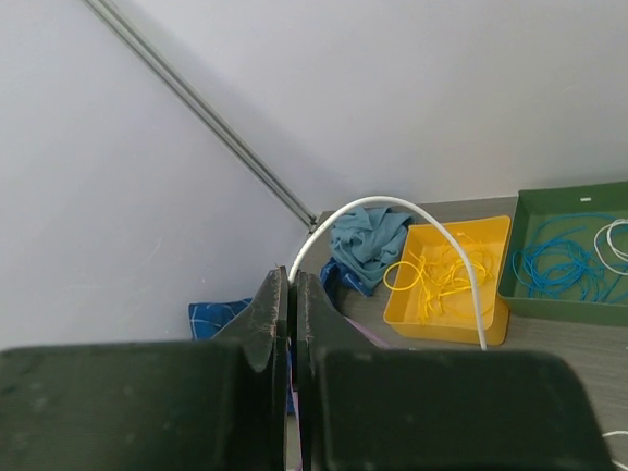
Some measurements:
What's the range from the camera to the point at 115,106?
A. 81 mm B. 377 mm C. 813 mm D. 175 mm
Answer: C
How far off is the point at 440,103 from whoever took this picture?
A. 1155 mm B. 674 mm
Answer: B
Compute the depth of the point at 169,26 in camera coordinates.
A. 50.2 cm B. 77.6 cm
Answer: B
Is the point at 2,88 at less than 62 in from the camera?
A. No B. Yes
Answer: B
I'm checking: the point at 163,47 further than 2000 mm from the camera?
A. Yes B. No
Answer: B
